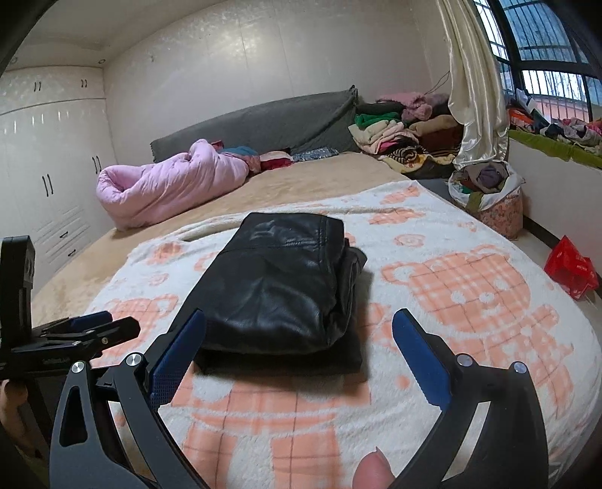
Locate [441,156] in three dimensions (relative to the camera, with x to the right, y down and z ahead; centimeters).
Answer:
(105.7, -67.5, 139.7)

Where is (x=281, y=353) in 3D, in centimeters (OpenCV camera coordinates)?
(-1.5, 9.3, 18.7)

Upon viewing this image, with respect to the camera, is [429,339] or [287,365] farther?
[287,365]

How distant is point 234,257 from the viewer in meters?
0.32

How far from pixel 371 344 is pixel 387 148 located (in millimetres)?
1581

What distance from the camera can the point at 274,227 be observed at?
0.37 metres

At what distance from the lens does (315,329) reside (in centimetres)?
17.7

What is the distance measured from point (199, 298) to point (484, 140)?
1.91m

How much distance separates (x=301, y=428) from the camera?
6.72 inches

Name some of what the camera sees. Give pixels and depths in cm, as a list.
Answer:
- white-and-orange bear-print blanket (470, 293): 26.2 cm

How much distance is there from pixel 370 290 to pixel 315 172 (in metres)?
1.10

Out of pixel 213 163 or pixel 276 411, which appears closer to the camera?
pixel 276 411

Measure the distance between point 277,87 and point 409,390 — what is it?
2461 mm

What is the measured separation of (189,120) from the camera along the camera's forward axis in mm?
2030

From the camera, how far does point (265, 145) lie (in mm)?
1980

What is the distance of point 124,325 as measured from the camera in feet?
0.44

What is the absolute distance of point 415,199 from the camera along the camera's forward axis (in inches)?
24.13

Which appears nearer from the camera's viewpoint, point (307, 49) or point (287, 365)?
point (287, 365)
